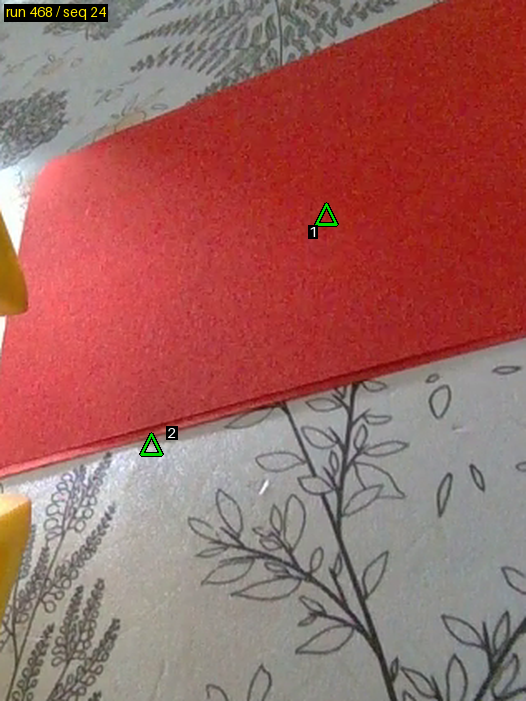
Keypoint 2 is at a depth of 4.1 inches.
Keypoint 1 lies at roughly 4.8 inches from the camera.
